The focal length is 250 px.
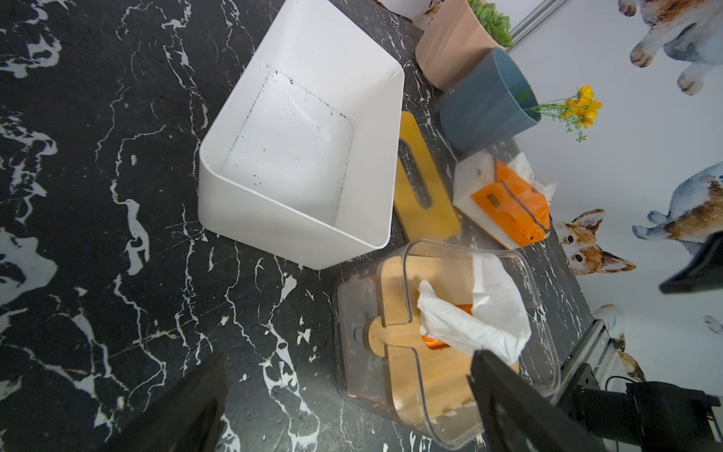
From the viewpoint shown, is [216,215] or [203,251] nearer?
[216,215]

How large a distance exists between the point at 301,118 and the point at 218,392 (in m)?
0.27

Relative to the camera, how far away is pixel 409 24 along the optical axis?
1.820 ft

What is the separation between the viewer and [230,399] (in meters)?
0.18

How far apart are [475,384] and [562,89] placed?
82.4cm

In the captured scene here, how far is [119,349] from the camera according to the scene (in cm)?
15.6

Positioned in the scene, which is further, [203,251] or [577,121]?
[577,121]

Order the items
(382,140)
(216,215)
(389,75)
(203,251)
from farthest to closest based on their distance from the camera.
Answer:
(389,75), (382,140), (203,251), (216,215)

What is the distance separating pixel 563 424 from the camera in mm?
63

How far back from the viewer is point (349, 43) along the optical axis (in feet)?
0.87

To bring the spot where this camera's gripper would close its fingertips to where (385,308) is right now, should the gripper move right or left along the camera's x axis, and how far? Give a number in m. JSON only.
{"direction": "right", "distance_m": 0.024}

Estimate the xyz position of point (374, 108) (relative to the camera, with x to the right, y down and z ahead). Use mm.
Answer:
(25, -126, 303)

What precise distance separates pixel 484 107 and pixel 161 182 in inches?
17.27

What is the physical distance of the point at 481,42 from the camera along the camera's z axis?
1.377 feet

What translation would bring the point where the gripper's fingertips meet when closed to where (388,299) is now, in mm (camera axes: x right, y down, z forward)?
(26, 5, 95)

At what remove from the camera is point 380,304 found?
0.638 feet

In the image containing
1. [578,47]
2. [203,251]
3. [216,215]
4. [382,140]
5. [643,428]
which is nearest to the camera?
[216,215]

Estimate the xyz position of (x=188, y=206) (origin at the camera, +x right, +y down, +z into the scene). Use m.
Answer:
(-0.131, -0.011, 0.201)

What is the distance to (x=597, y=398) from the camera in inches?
16.32

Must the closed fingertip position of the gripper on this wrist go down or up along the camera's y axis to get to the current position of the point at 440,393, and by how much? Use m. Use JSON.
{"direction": "down", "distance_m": 0.068}

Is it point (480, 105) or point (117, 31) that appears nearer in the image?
point (117, 31)

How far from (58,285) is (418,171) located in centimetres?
38.2

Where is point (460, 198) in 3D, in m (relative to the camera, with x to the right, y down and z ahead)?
(0.172, -0.033, 0.405)

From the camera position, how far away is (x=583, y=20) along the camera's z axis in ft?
1.99

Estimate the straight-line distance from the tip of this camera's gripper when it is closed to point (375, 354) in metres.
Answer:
0.11

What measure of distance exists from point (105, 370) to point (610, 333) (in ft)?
2.96

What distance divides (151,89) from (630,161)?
2.826ft
